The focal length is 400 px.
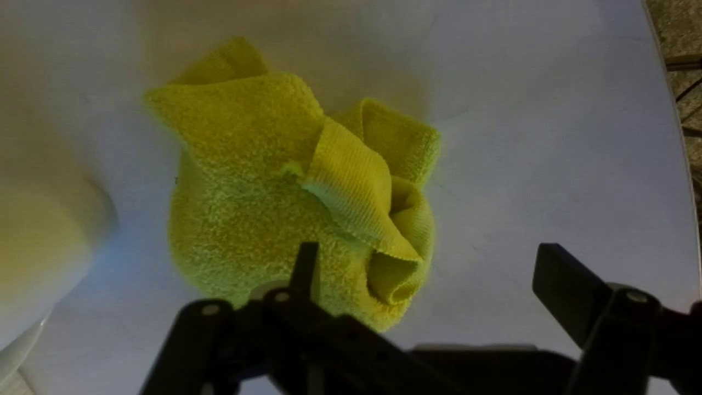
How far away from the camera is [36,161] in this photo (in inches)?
9.91

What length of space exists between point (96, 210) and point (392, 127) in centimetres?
18.4

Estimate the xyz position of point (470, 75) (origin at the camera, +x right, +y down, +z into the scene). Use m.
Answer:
(0.069, -0.073, 0.236)

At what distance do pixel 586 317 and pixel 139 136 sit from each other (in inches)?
9.82

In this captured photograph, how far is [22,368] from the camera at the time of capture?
28.7cm

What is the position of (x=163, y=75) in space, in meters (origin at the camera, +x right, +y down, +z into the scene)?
(-0.112, -0.073, 0.239)

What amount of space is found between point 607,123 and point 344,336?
0.23 meters

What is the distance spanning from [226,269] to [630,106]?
0.25 meters

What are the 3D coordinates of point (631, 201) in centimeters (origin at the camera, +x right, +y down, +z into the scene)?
(17.5, 0.1, 25.3)

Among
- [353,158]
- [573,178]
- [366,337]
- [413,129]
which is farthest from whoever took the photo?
[573,178]

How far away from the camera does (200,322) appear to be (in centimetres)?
10.2

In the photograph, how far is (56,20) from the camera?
23.3 cm

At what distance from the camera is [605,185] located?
0.25m

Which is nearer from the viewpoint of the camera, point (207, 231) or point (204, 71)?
point (207, 231)

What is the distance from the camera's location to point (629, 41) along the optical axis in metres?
0.23

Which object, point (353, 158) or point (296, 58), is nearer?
point (353, 158)

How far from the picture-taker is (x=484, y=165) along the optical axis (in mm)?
249

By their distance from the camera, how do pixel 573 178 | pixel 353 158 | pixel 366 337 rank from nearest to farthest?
1. pixel 366 337
2. pixel 353 158
3. pixel 573 178

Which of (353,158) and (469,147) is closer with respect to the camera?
(353,158)

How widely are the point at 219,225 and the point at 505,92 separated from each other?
0.583 ft

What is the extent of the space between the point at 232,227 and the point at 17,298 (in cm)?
9.5

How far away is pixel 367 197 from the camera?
0.597ft

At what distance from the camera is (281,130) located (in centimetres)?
18.4
